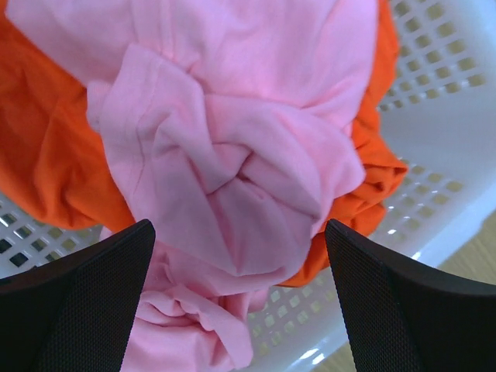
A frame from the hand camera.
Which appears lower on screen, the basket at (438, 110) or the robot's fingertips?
The robot's fingertips are lower in the camera image.
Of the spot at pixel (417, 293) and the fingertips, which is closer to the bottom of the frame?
The spot at pixel (417, 293) is nearer the bottom of the frame than the fingertips.
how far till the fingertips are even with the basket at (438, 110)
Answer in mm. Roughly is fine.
Something like 68 millimeters.
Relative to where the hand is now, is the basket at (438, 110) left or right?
Right!
